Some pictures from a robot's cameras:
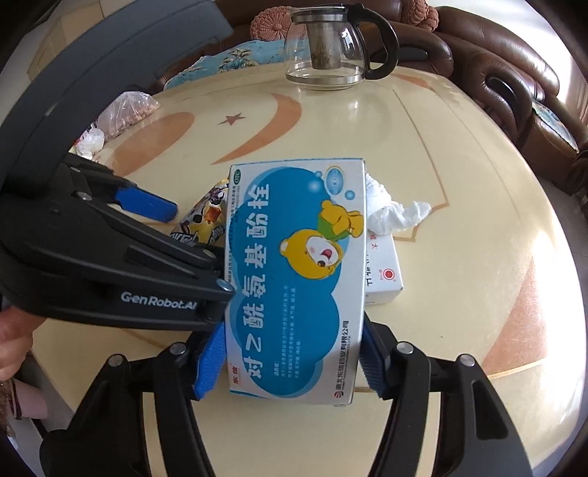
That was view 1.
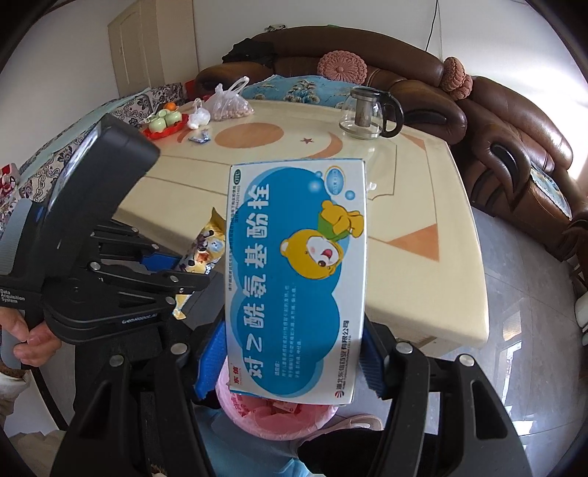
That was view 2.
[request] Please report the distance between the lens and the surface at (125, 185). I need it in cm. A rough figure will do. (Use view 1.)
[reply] approx. 11 cm
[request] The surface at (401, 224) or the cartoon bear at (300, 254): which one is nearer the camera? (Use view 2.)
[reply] the cartoon bear at (300, 254)
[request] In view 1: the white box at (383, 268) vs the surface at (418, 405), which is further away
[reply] the white box at (383, 268)
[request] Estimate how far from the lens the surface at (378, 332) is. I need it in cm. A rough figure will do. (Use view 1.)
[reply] approx. 8 cm
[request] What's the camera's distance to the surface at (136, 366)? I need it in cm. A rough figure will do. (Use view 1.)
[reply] approx. 6 cm
